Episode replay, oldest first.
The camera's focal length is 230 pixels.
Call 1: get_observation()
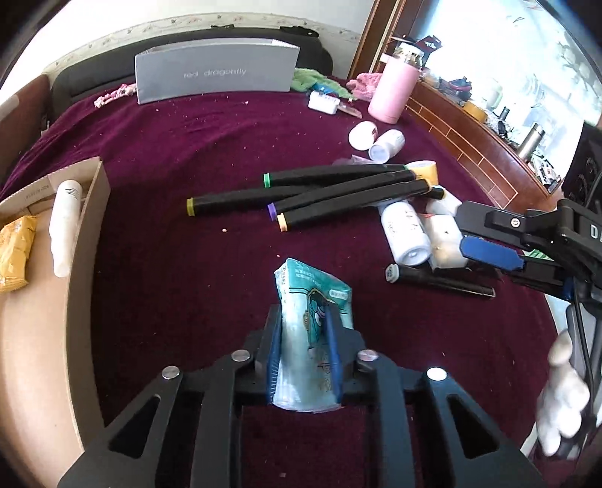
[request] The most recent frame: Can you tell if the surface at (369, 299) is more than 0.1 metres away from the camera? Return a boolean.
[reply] True
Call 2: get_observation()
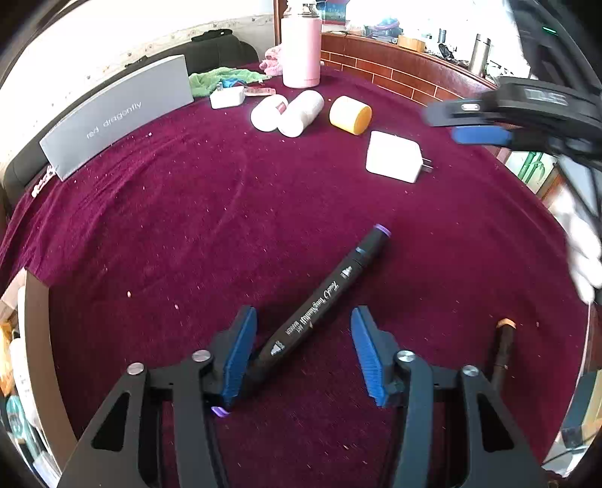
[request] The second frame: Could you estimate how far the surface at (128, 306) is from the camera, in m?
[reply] About 0.121 metres
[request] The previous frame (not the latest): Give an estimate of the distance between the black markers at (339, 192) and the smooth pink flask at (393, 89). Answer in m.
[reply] About 0.324 metres
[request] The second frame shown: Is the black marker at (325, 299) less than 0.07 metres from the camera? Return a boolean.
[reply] False
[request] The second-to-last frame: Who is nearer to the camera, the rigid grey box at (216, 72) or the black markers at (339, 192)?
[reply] The black markers
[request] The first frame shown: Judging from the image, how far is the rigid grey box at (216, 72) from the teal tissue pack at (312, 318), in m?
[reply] About 0.398 metres
